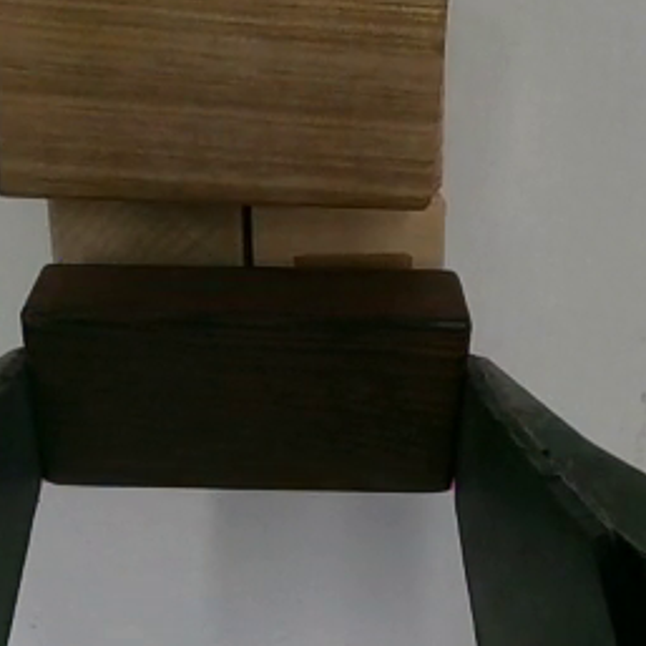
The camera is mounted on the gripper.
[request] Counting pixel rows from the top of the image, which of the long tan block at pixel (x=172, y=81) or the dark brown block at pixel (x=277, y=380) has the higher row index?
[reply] the dark brown block
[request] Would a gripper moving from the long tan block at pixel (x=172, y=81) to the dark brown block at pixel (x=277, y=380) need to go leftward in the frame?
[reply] no
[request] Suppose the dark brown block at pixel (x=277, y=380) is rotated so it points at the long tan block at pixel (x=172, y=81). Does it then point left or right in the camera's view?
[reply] left
